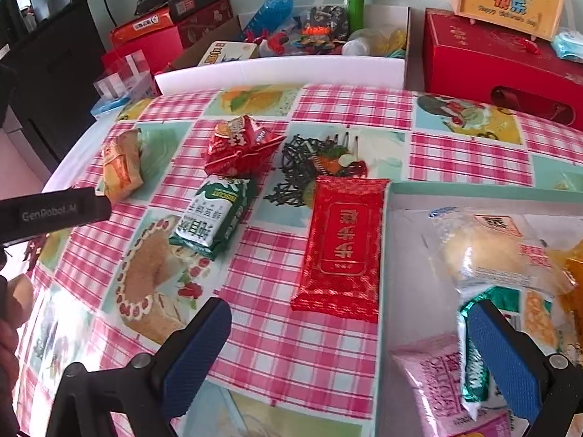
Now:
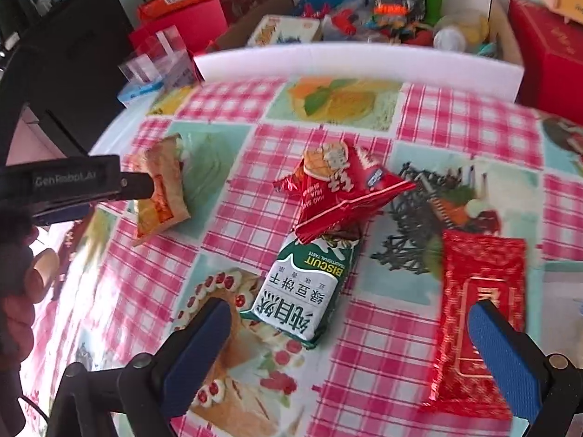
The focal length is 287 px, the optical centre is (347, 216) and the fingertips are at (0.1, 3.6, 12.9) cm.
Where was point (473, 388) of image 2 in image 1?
[333, 282]
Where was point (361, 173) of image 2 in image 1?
[252, 134]
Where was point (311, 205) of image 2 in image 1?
[215, 152]
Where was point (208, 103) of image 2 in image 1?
[163, 109]
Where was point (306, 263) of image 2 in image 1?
[212, 195]
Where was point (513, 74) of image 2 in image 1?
[395, 65]
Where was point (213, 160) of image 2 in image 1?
[163, 148]
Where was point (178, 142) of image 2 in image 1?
[139, 136]
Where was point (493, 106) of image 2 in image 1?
[375, 91]
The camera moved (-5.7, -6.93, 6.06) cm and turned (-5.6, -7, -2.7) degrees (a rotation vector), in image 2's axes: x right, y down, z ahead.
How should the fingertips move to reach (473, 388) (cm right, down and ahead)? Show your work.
In image 1: (333, 282)
Lens distortion: too large to triangulate
Depth by eye ≈ 12.7 cm
Right of the camera ≈ 7.0 cm
Down from the camera ≈ 9.6 cm
From the fingertips = (right, down, depth) − fingertips = (7.0, 9.6, 12.7) − (0.1, 3.6, 12.9) = (6.9, 6.0, -0.2) cm
Would closing now pinch that exact spot? no
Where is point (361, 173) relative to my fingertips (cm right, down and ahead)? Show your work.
In image 1: (252, 134)
Lens distortion: too large to triangulate
Depth by eye ≈ 16.4 cm
Right of the camera = (x − centre x) × depth ÷ focal length = (361 − 347) × 16.4 ÷ 287 = 0.8 cm
Down from the camera = (y − centre y) × depth ÷ focal length = (173 − 216) × 16.4 ÷ 287 = -2.5 cm
From the fingertips = (right, down, depth) − fingertips = (0.8, -2.5, 16.4) − (0.1, 3.6, 12.9) = (0.7, -6.1, 3.5) cm
Would closing now pinch that exact spot? no
